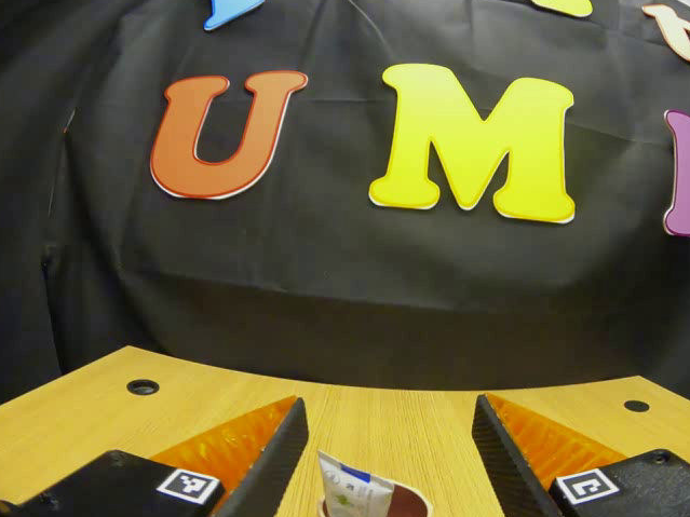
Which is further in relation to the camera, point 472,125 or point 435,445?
point 472,125

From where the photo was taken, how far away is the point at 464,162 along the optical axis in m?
0.472

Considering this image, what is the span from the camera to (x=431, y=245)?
48.0 centimetres

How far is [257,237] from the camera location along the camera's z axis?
514 mm

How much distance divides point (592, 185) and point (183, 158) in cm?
68.5

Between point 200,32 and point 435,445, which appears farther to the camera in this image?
point 200,32

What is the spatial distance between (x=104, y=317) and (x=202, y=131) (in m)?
0.442

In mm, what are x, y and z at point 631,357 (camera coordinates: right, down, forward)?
(533, 217, 461)

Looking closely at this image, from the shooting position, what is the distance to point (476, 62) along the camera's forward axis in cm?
46.5

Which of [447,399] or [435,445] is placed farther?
[447,399]

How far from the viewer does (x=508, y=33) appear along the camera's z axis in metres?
0.452

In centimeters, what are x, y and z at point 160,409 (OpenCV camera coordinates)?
(-24.7, 21.4, 35.9)

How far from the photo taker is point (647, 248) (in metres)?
0.427

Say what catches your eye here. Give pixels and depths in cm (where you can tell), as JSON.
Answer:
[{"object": "toothpaste tube", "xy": [356, 502]}, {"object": "desk", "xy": [402, 416], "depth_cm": 41.4}]

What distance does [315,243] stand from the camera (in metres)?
0.503

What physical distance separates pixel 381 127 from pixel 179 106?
384 millimetres

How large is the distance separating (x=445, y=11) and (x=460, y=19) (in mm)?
39

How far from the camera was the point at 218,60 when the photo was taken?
532 millimetres
